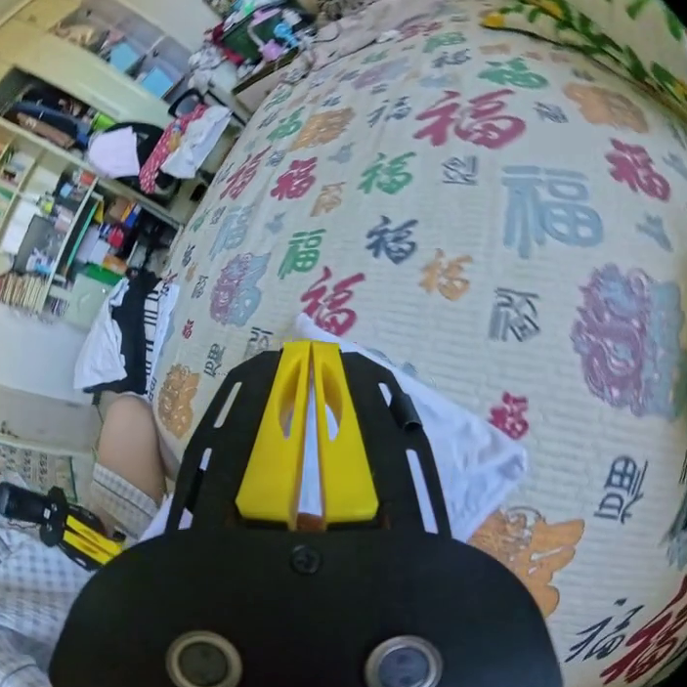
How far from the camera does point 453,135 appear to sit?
0.38m

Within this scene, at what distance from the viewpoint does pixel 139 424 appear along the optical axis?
0.55 metres

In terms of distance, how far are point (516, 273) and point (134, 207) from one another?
8.102 ft

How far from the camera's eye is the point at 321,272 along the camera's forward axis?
42.8 centimetres

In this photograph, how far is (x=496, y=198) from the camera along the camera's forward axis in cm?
31.7

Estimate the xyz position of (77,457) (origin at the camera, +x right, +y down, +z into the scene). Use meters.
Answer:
(-1.978, 0.872, 1.319)

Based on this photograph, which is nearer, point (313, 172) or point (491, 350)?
point (491, 350)

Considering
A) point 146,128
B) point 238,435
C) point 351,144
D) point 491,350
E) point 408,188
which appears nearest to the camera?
point 238,435

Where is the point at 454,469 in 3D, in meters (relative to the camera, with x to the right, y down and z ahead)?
(0.122, 0.133, 0.264)

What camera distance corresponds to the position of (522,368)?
0.26 metres

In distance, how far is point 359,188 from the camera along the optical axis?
0.44 m

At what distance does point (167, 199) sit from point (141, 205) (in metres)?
0.26

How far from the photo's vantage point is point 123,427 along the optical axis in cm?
51.5

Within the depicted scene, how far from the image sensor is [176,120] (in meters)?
1.12

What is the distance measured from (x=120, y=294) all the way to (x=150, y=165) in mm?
1033

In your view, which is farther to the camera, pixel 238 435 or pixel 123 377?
pixel 123 377

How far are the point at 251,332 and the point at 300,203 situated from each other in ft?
0.92

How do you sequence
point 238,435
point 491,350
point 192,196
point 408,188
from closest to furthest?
point 238,435 < point 491,350 < point 408,188 < point 192,196

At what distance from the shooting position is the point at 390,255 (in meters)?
0.38

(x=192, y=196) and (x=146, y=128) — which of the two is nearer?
(x=146, y=128)

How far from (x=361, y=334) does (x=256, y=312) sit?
0.728 ft

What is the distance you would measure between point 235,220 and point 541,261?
26.10 inches

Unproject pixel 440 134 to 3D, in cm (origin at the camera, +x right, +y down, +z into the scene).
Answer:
(18.2, -36.7, 39.2)
